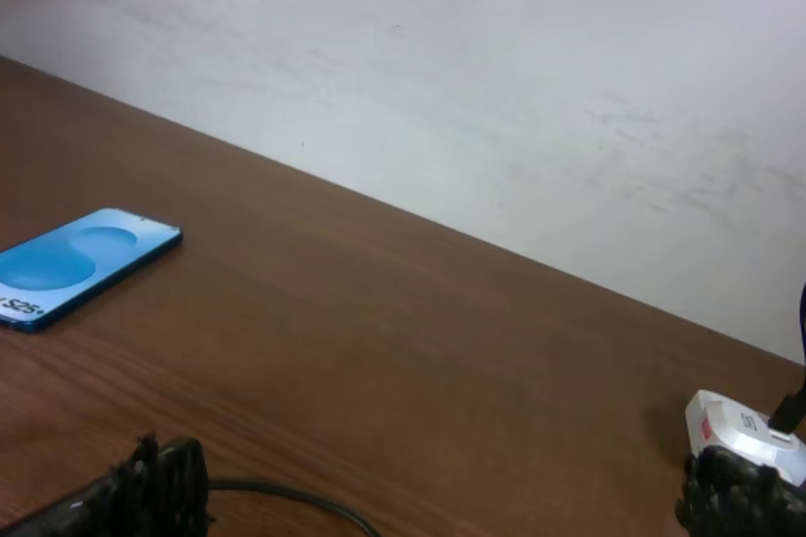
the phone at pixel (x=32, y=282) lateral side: Left
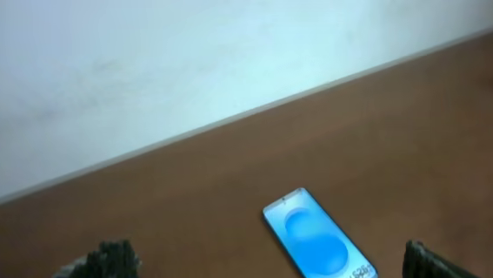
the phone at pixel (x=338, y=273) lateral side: Right
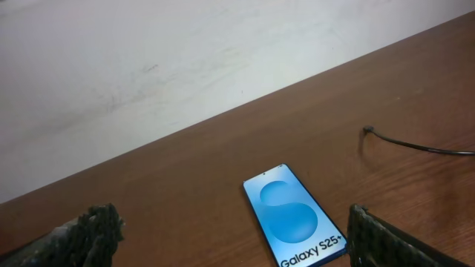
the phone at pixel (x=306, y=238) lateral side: Right
